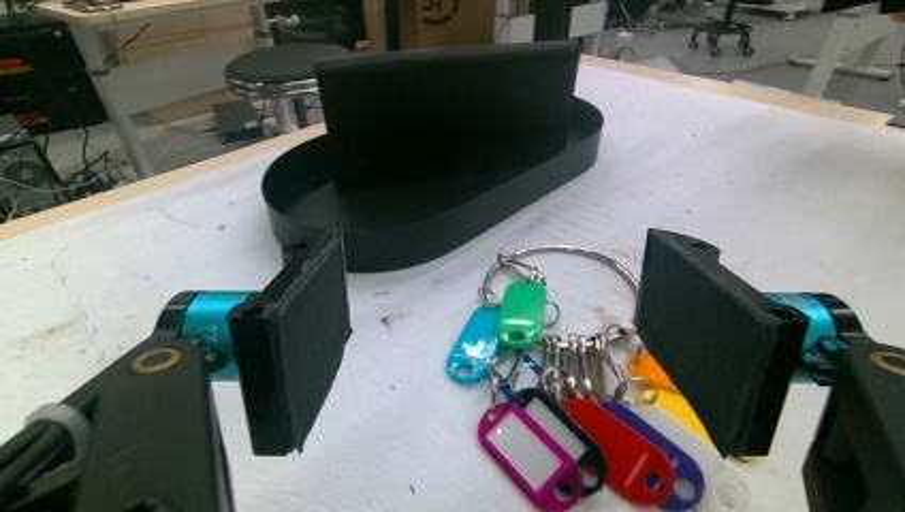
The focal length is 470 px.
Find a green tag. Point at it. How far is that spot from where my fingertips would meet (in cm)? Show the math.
Where the fingertips would meet: at (492, 286), depth ≈ 11.4 cm
Green tag: at (519, 325), depth ≈ 22.1 cm
Ahead = object depth - fingertip depth = 22.1 - 11.4 = 10.7 cm
Right of the fingertips ≈ 2.2 cm
Down from the fingertips ≈ 2.6 cm
Distance = √(ahead² + right² + down²) = √(10.7² + 2.2² + 2.6²) = 11.2 cm
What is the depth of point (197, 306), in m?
0.082
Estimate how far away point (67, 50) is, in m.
2.039
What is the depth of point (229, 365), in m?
0.079
